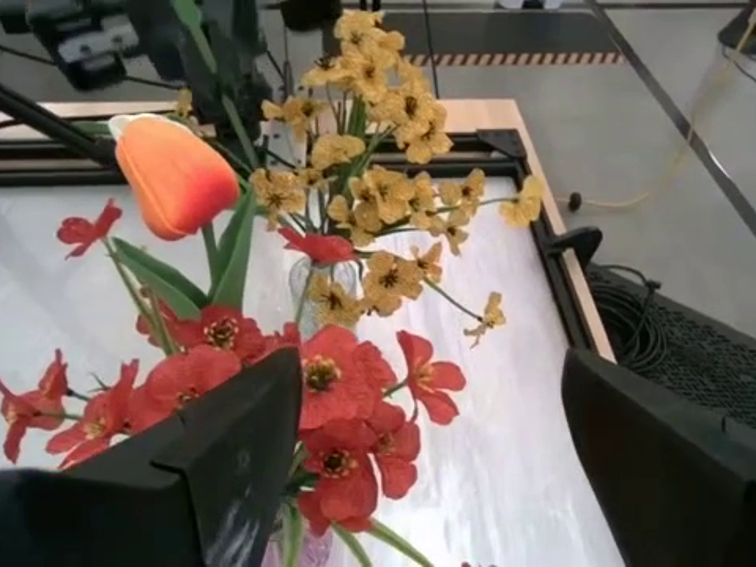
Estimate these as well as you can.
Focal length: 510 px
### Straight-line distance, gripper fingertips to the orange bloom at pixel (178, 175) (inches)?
4.6 inches

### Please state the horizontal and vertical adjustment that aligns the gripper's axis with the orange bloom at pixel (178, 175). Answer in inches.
left: 3.2 inches; up: 1.2 inches

